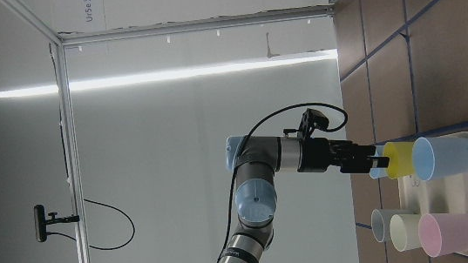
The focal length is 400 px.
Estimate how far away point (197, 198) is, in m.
2.23
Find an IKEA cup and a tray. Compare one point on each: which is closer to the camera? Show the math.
IKEA cup: pixel (446, 233), depth ~ 66.9 cm
Tray: pixel (459, 193), depth ~ 74.3 cm
Comparison: 66.9 < 74.3
Closer: IKEA cup
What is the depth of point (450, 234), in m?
0.67
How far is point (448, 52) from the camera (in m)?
0.73
